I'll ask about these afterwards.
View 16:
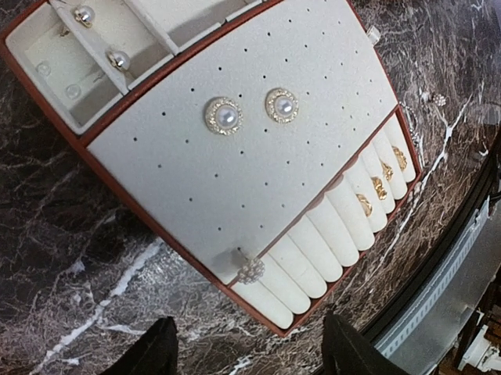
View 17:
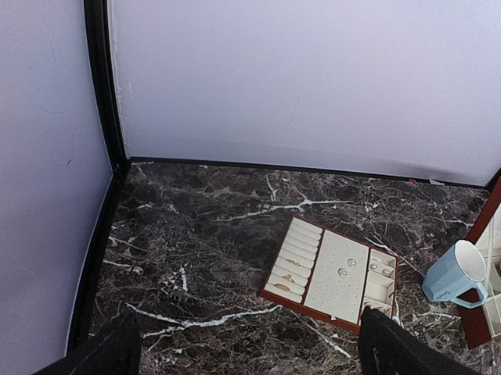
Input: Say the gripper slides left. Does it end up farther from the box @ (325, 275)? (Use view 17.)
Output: Yes
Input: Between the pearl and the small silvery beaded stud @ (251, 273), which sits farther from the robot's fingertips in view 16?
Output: pearl
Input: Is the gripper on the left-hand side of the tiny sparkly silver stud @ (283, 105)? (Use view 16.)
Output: Yes
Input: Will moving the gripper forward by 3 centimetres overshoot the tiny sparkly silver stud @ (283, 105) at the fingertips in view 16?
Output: No
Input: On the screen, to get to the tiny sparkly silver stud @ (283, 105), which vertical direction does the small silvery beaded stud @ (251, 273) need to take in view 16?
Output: up
